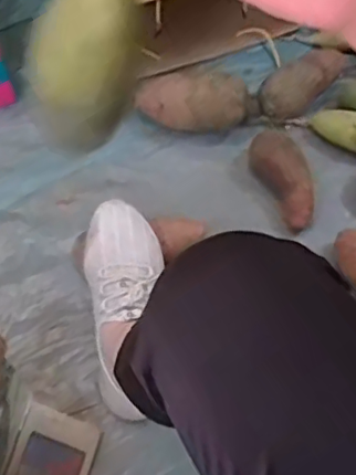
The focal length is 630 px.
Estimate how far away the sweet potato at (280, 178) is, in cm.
83.7
